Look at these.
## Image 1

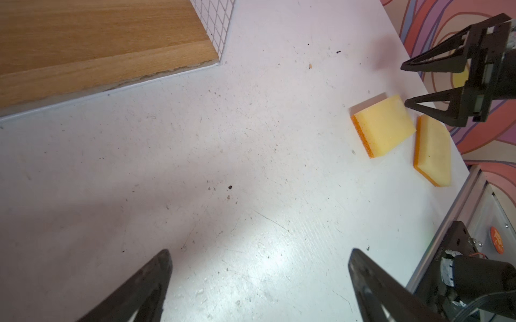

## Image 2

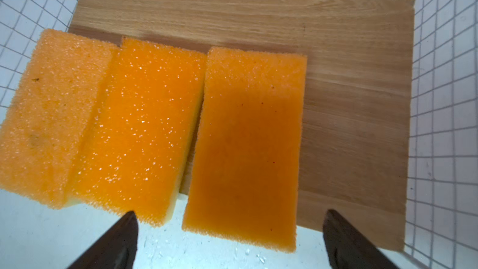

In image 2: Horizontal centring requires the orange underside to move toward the right.
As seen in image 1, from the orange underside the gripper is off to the left.
